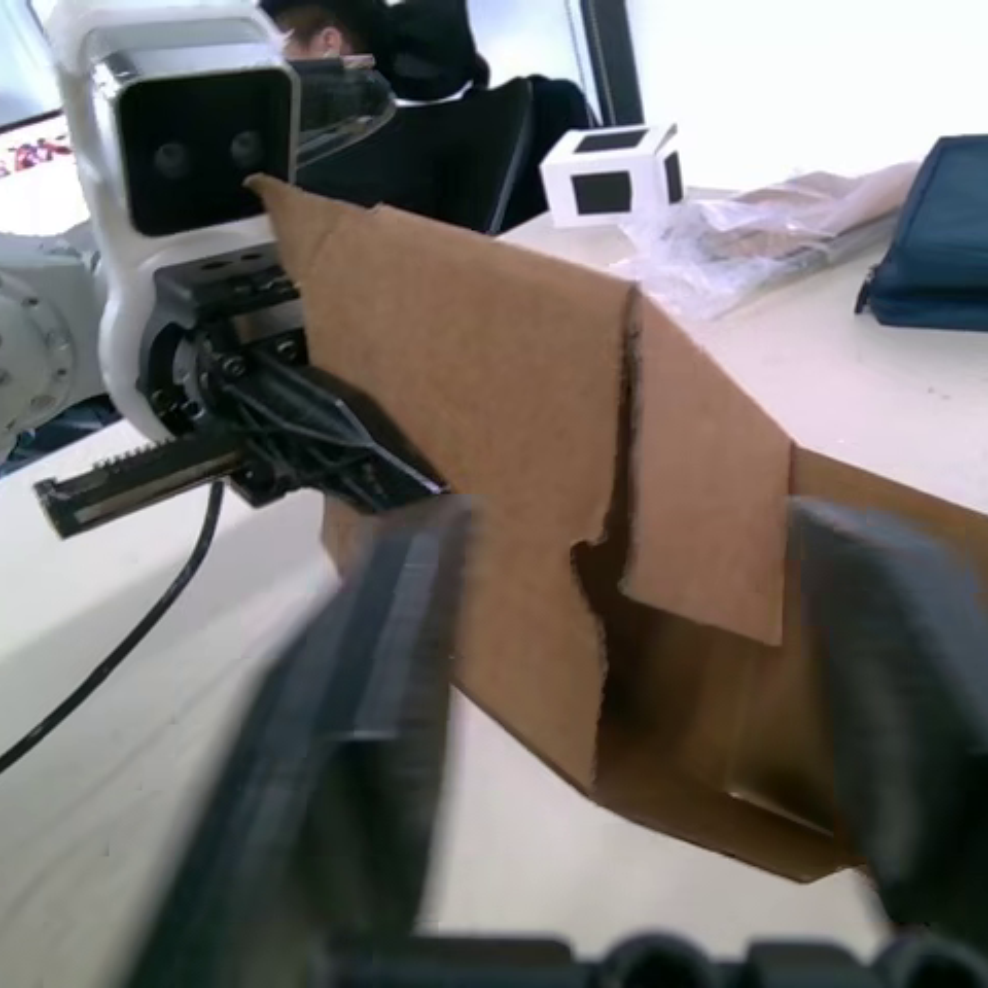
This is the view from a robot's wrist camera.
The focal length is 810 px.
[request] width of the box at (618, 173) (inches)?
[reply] Best guess: 5.2 in.
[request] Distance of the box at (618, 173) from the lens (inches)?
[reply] Somewhere near 29.6 in.
